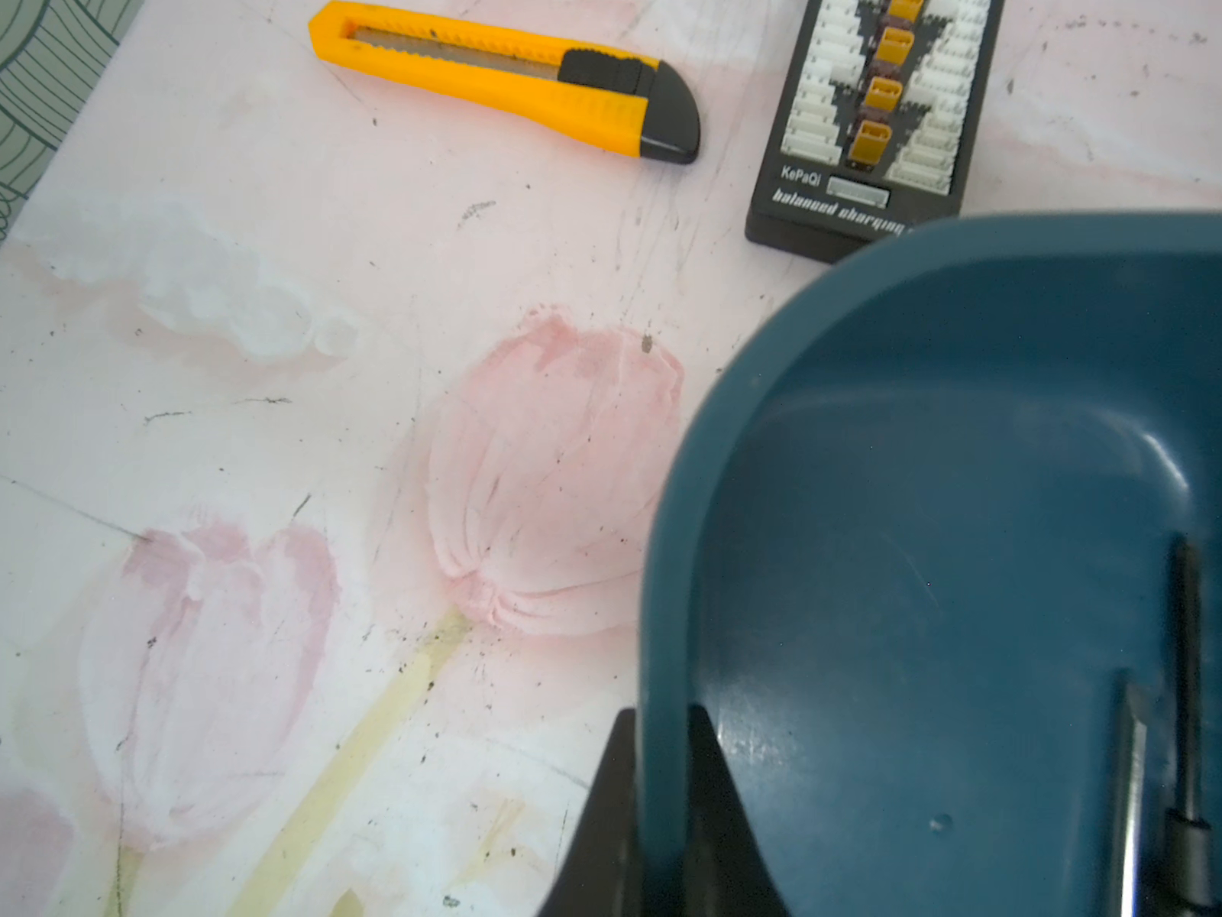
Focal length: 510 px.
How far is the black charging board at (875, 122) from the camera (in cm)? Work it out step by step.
Real span ~ 6.6 cm
Opposite edges: (779, 102), (973, 143)
Span in pixels = sqrt((973 - 779)**2 + (143 - 102)**2) = 198 px
Distance from the camera = focal length * real span / span in pixels = 510 * 6.6 / 198 = 17.0 cm
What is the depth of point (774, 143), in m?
0.176
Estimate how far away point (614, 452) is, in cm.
17.8
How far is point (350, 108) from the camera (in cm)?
20.9
